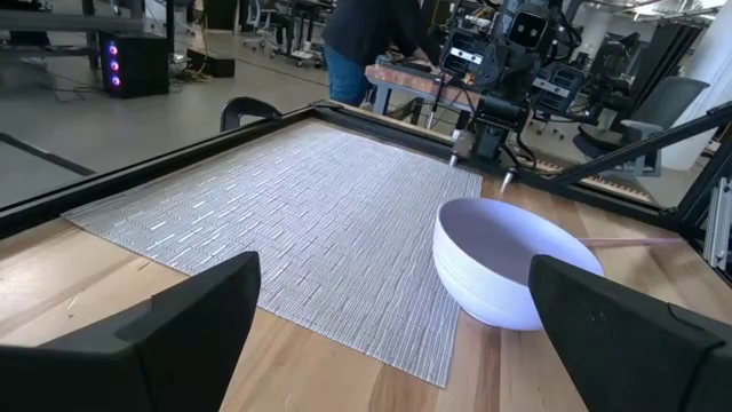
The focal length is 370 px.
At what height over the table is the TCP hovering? To bring its tips level with the table, the hand must descend 6.4 inches.
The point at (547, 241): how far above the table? The point at (547, 241) is 2.6 inches above the table.
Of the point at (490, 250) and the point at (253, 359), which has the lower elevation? Of the point at (490, 250) and the point at (253, 359), the point at (253, 359) is lower.
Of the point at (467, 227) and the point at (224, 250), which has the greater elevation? The one that's higher is the point at (467, 227).
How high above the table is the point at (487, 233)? The point at (487, 233) is 2.0 inches above the table.
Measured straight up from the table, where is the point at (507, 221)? The point at (507, 221) is 2.6 inches above the table.
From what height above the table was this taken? The lens's height over the table is 9.0 inches.
